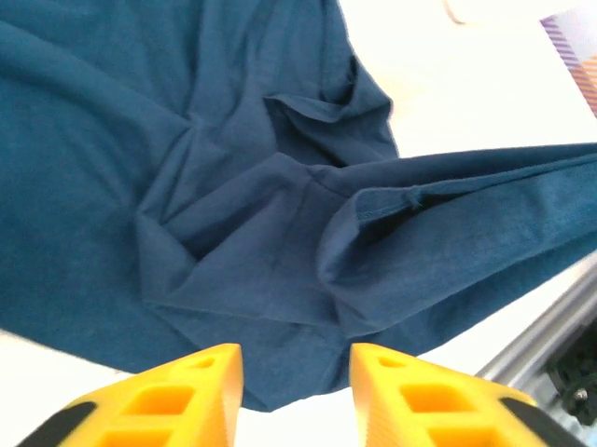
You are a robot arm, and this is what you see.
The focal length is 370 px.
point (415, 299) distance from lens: 166 mm
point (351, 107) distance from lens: 303 mm
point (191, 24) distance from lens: 308 mm
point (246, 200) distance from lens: 235 mm
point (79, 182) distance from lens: 236 mm
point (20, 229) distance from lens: 217 mm
